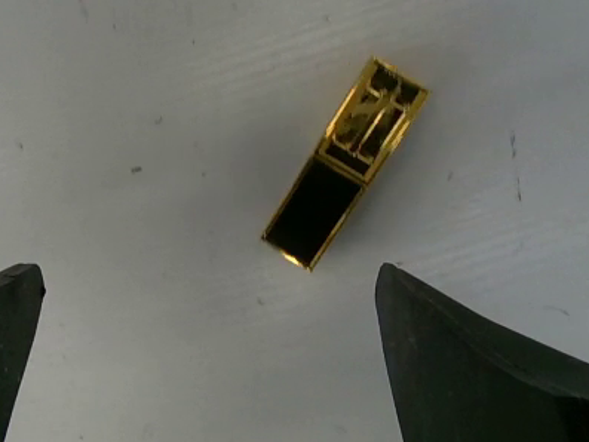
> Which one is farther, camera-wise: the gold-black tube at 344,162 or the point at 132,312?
The point at 132,312.
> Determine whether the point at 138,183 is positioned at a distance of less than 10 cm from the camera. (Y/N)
N.
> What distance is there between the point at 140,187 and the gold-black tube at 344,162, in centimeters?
Approx. 8.6 cm.
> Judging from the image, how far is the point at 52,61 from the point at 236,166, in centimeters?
Approx. 8.5 cm.
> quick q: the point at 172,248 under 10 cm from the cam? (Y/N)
N.
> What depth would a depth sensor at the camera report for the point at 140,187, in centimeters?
Approx. 23.2 cm.
